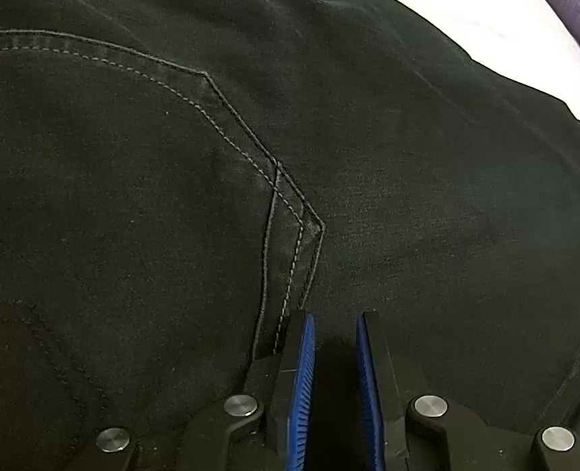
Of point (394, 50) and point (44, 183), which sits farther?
point (394, 50)

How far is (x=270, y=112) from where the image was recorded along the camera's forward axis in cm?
14.1

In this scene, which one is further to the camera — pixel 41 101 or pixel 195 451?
pixel 41 101

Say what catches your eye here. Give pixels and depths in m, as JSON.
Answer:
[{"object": "back pocket", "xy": [42, 217], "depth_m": 0.092}, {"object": "black denim pants", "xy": [224, 204], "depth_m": 0.122}]

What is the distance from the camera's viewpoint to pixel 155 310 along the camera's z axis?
0.104 metres

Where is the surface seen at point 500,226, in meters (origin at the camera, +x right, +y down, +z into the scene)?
(0.105, -0.004, 0.191)

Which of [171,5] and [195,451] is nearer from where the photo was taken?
[195,451]

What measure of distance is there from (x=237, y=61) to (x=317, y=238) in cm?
6.9

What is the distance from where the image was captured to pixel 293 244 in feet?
0.431

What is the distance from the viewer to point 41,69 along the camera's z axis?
3.80 inches

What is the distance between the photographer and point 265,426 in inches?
2.97

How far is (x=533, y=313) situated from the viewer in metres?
0.187

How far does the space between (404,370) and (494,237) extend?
12.3cm

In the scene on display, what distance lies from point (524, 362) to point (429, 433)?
0.136 metres

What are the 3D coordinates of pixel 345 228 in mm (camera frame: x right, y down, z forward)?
(19, -2, 143)

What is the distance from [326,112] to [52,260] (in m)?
0.109

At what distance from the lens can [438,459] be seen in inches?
2.55

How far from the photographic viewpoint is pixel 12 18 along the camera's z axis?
92 millimetres
